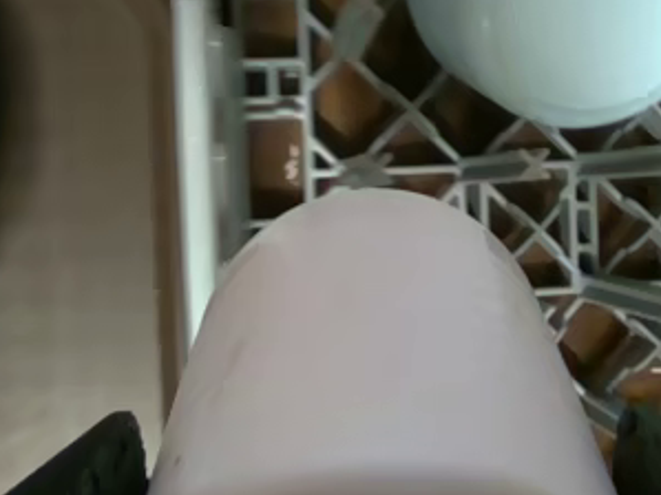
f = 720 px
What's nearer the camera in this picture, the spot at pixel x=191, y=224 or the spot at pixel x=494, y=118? The spot at pixel x=191, y=224.
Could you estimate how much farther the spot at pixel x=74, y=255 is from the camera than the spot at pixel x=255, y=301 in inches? 8.2 in.
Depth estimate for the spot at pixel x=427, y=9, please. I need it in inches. 9.8 in.
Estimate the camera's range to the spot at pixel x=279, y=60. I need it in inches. 11.7 in.
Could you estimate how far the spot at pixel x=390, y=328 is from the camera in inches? 3.5 in.
